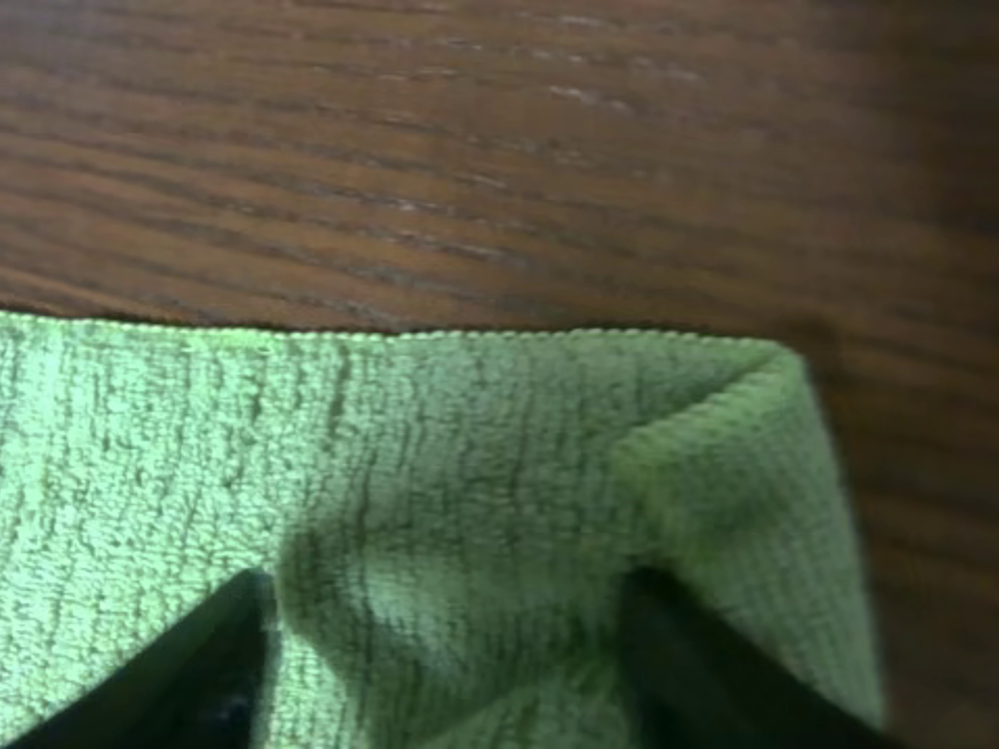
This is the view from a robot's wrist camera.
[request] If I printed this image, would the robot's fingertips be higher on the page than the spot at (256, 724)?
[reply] Yes.
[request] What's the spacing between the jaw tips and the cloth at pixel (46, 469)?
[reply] 7.7cm.
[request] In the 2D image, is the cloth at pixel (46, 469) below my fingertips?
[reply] No.
